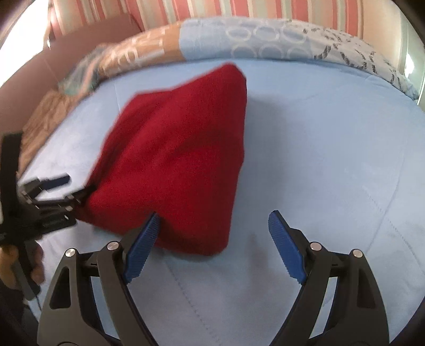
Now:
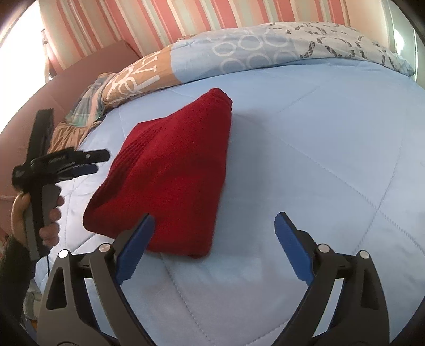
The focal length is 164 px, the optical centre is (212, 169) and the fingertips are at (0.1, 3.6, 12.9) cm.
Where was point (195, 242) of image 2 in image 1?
[208, 238]
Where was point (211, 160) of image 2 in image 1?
[229, 137]
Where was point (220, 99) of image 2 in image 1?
[237, 75]
